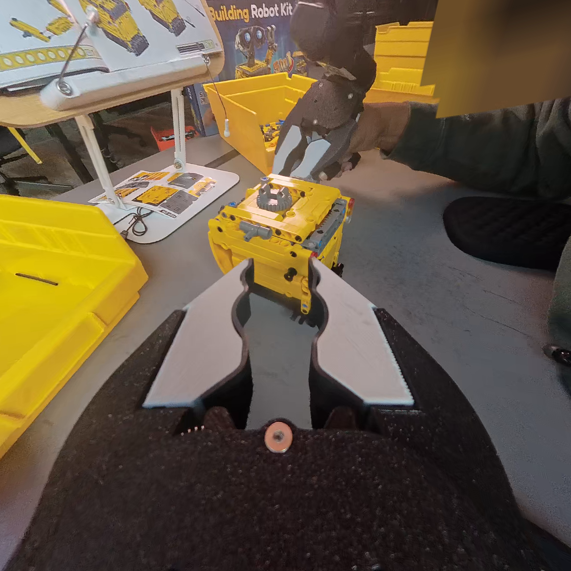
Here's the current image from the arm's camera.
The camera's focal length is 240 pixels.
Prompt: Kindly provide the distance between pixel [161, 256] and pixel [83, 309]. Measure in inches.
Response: 5.2

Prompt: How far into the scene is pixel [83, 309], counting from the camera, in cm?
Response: 19.1

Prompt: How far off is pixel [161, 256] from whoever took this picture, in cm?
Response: 31.2

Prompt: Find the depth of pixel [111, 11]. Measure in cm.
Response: 24.8

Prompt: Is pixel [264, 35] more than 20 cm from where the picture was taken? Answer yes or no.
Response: Yes

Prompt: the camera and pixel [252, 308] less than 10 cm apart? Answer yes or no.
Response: No

